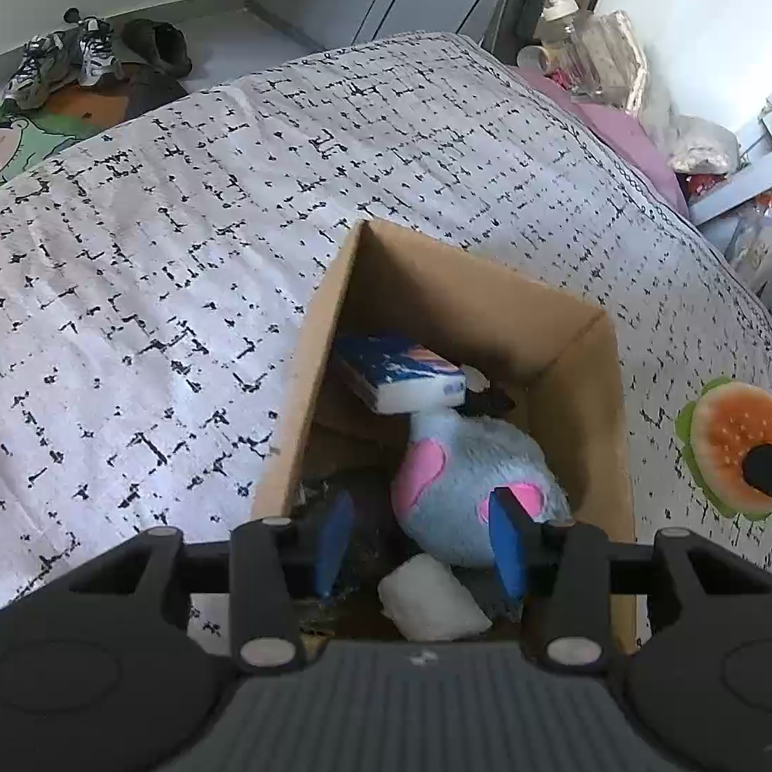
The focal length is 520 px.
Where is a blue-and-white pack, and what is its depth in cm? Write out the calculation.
Position in the image: (400, 376)
Edges: (346, 375), (465, 375)
Size in pixels = 465 - 346 = 119 px
True size: about 6.1 cm
Depth = focal length * true size / size in pixels = 520 * 6.1 / 119 = 26.7 cm
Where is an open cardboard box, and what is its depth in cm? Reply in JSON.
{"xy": [567, 334], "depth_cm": 30.1}
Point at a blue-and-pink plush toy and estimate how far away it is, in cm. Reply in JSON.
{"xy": [477, 468], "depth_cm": 22.4}
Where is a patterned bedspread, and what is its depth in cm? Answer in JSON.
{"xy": [112, 271], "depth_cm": 27.3}
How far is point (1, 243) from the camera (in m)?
0.234
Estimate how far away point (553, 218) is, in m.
0.513
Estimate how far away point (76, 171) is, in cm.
27.9
